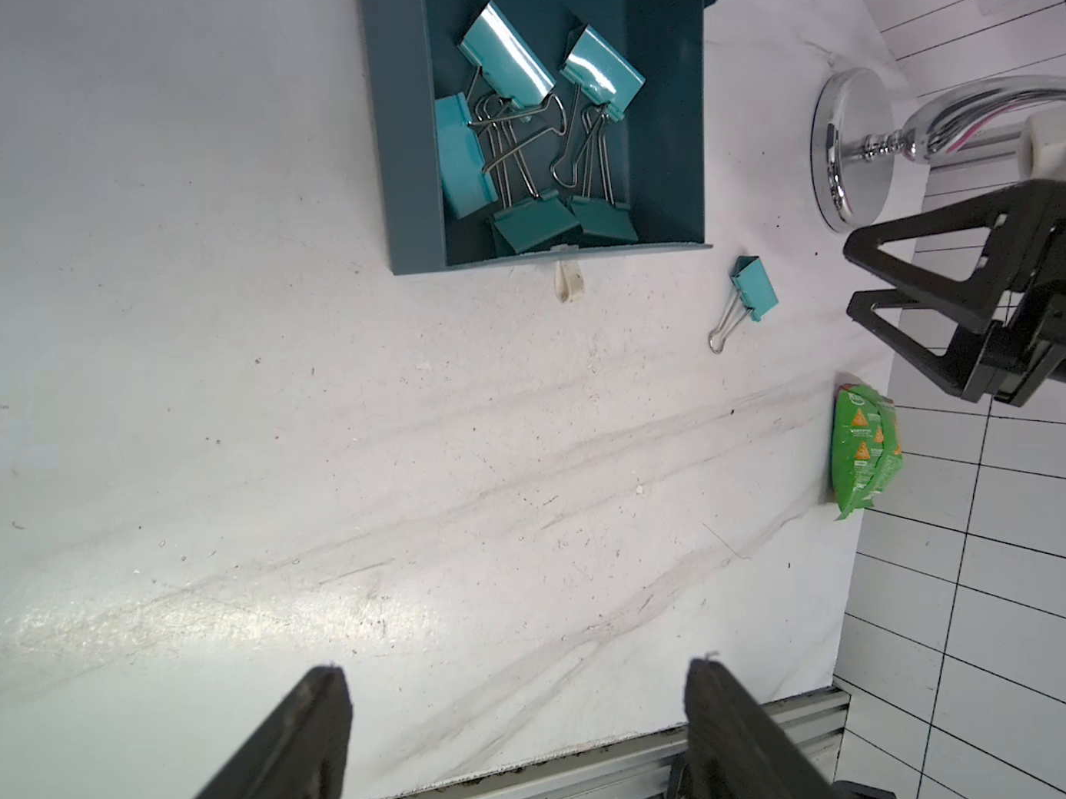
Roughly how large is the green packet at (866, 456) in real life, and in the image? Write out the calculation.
Real size ≈ 13.9 cm
Edges: (866, 386), (866, 506)
Apparent size = 506 - 386 = 120 px
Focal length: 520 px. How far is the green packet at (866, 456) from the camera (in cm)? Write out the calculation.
Depth = focal length * real size / apparent size = 520 * 13.9 / 120 = 60.2 cm
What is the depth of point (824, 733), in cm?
66.9
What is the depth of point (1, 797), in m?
0.20
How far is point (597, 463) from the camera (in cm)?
37.4
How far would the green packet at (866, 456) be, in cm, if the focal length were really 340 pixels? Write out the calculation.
Depth = focal length * real size / apparent size = 340 * 13.9 / 120 = 39.4 cm
